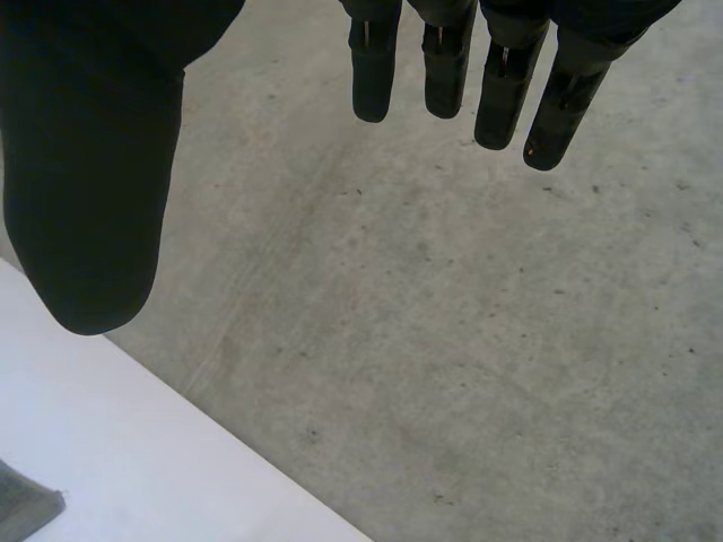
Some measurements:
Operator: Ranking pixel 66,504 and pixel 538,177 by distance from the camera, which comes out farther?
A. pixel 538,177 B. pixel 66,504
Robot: A
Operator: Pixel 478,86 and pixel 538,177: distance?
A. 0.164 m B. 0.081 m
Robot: A
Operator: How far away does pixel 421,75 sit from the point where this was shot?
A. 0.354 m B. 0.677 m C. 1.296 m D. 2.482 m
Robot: B
